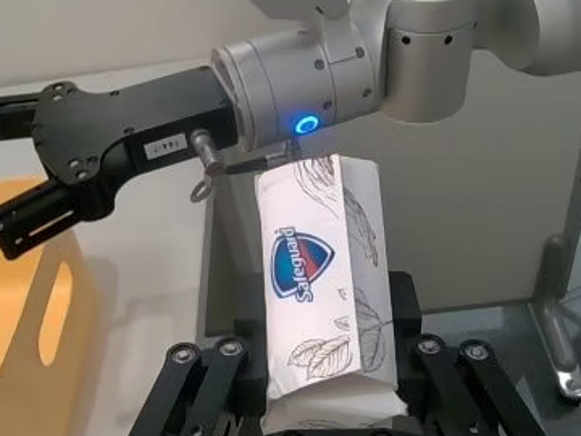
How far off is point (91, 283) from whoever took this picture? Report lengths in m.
0.546 meters from the camera.

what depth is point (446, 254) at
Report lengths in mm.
Point (446, 254) sits about 1296 millimeters away.

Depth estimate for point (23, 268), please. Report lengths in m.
Around 0.574 meters.

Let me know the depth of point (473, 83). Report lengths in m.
Approximately 1.014 meters.

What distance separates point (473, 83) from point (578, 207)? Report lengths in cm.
Straight line: 39.5 centimeters.

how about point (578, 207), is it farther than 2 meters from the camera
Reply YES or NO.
NO

